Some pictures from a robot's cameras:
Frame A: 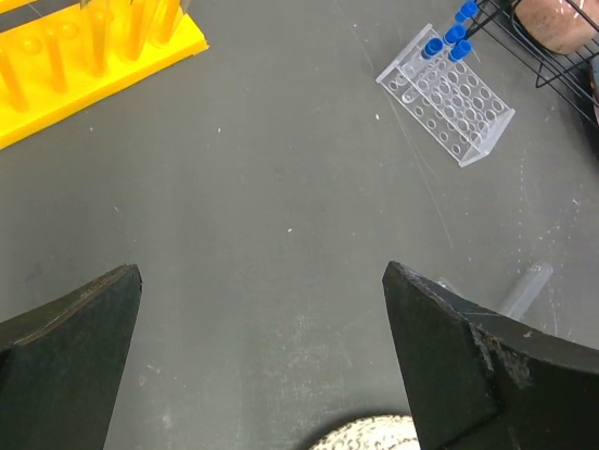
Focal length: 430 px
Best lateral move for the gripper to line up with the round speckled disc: right.
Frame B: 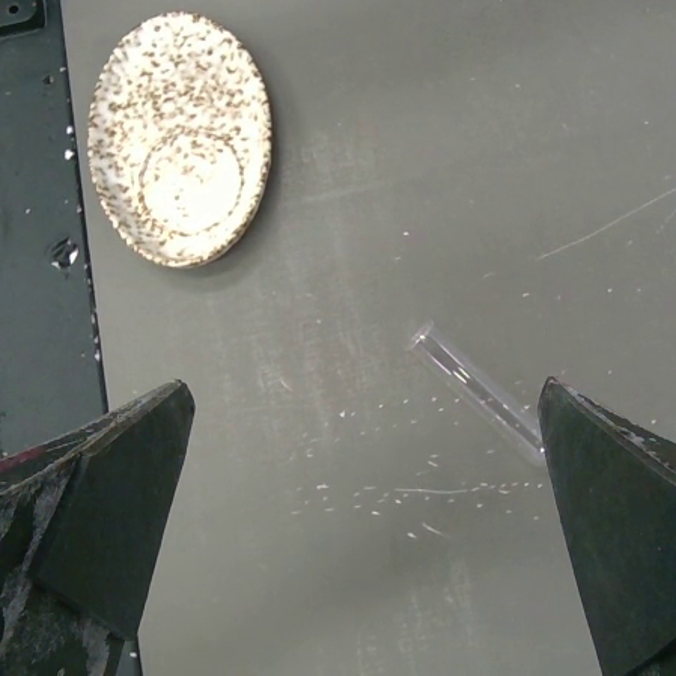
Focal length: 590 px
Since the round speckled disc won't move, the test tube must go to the left in the image to meet it.
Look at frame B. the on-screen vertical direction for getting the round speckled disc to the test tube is down
